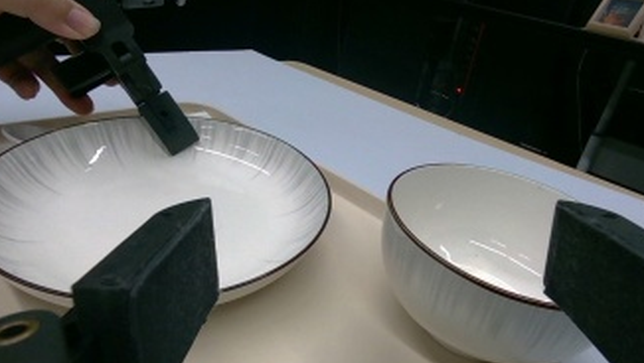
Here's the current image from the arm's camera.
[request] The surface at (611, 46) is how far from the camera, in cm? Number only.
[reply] 117.2
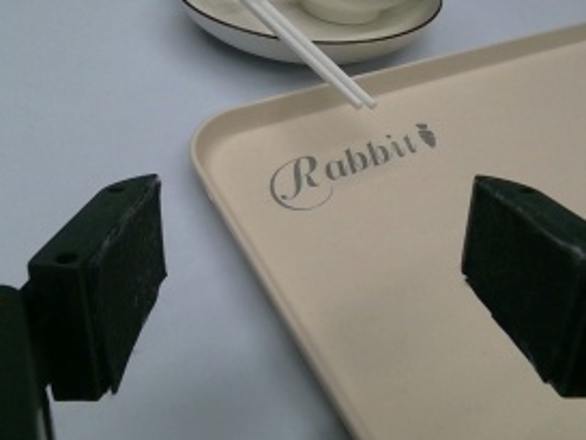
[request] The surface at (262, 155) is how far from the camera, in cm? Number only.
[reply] 22.9
